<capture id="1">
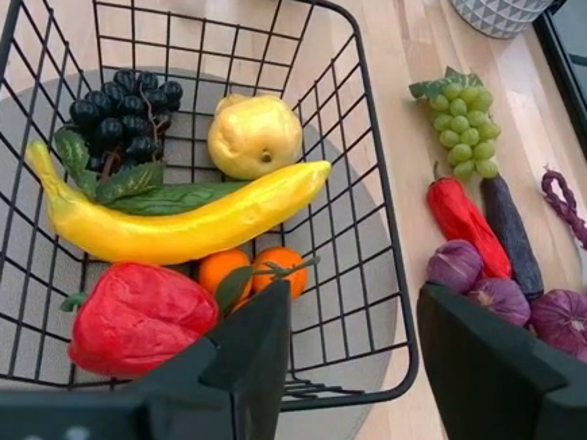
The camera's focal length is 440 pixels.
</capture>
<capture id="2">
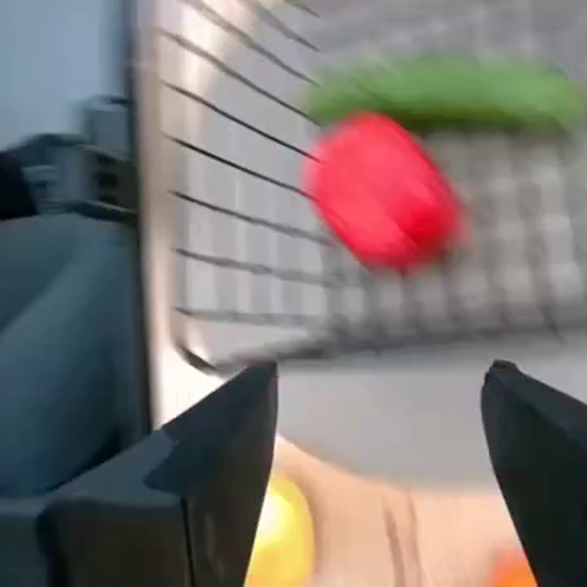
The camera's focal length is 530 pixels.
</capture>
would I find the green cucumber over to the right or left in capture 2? right
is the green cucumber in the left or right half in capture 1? left
